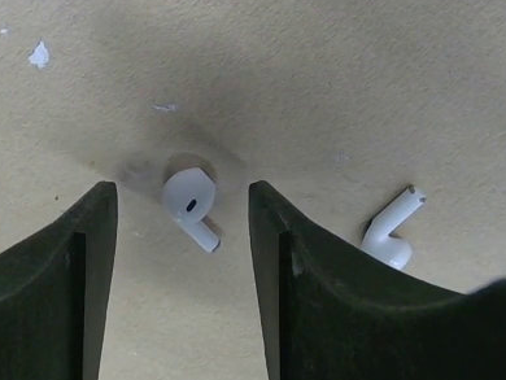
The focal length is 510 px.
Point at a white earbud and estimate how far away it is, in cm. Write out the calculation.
Pixel: (191, 188)
Opposite edges: (180, 226), (215, 192)
Apparent size = sqrt((215 - 180)^2 + (226 - 192)^2) = 49 px
Real size: about 1.6 cm
Depth = focal length * real size / apparent size = 510 * 1.6 / 49 = 16.7 cm
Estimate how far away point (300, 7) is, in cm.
12.8
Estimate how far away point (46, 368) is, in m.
0.073
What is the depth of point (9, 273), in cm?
8.1
